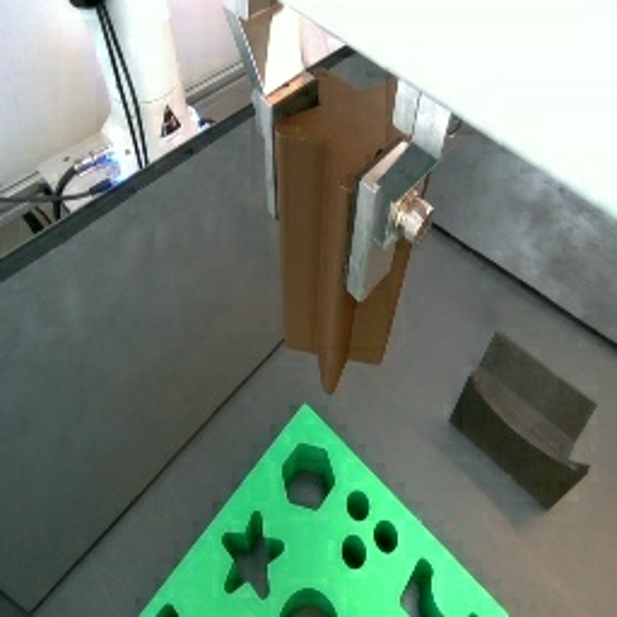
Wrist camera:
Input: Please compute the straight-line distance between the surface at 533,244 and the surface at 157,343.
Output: about 52.9cm
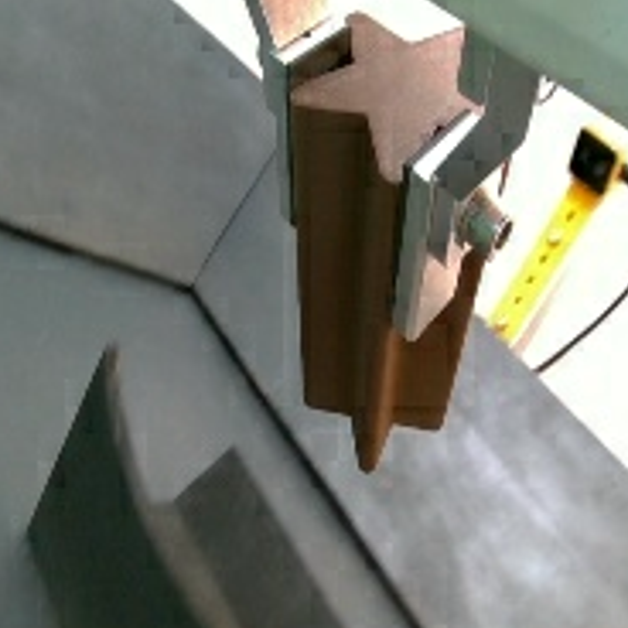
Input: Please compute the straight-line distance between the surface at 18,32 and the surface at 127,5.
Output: about 10.5cm
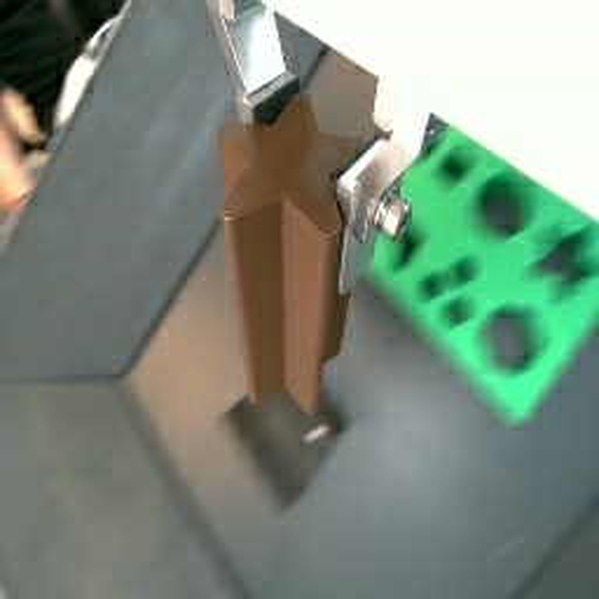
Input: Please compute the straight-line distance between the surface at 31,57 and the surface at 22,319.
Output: about 65.8cm
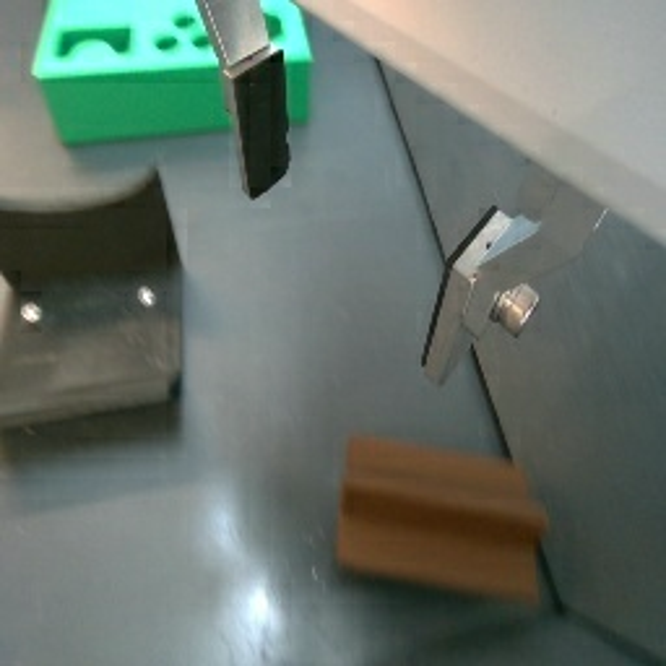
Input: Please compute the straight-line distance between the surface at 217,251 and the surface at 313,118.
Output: about 15.8cm
